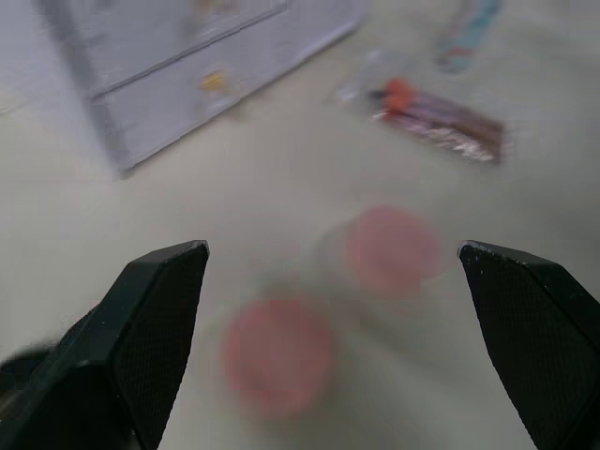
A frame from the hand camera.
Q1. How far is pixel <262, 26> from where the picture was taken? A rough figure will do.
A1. Pixel <262, 26> sits about 0.25 metres away.

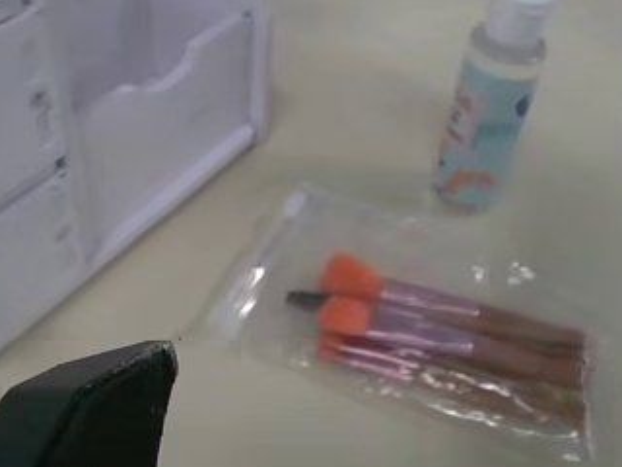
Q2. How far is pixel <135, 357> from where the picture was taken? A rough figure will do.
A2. Pixel <135, 357> sits about 0.09 metres away.

